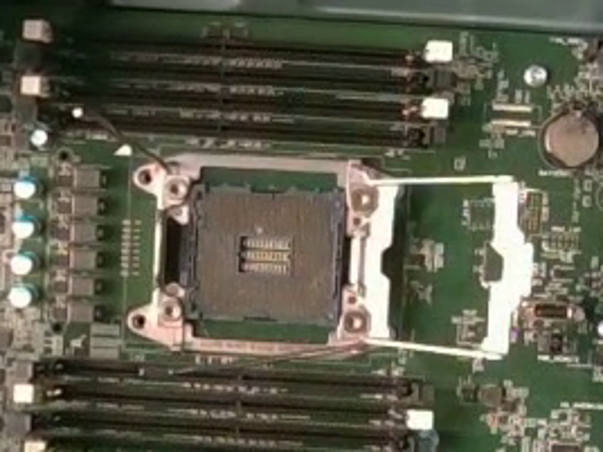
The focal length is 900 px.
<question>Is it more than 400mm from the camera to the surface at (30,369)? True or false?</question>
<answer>false</answer>
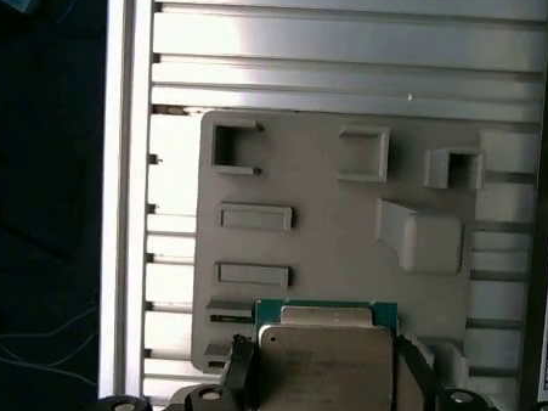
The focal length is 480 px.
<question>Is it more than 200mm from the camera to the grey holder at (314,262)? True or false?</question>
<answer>true</answer>
